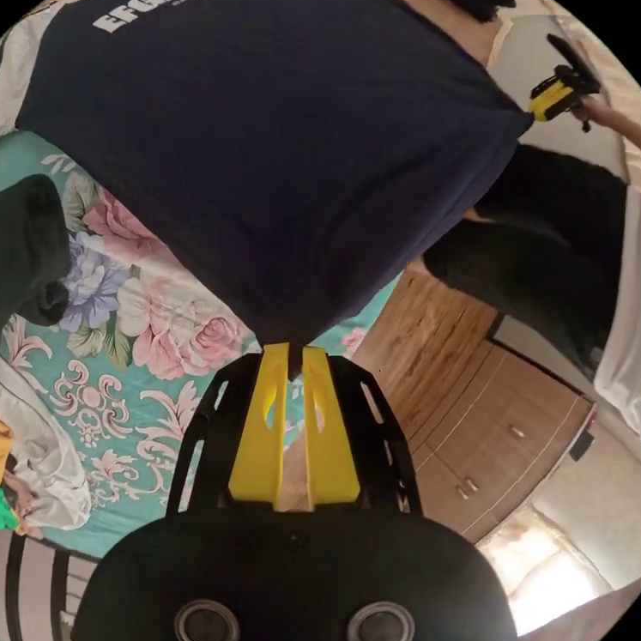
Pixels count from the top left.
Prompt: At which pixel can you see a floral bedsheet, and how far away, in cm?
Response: column 142, row 362, 27.0 cm

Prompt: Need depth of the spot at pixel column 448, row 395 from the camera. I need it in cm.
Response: Looks like 200.8 cm.

